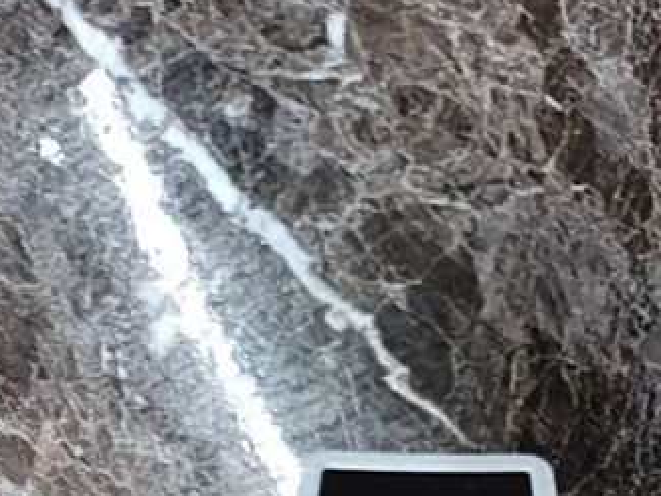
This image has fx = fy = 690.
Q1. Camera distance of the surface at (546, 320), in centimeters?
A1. Roughly 13.1 cm from the viewpoint.

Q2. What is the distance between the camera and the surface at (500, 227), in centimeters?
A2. I'd say 13.2 cm.

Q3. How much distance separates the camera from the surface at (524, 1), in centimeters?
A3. 12.7 cm.

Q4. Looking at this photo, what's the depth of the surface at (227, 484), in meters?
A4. I'd say 0.153 m.

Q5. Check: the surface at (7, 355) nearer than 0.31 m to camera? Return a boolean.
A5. true

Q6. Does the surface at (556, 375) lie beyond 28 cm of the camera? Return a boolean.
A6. false

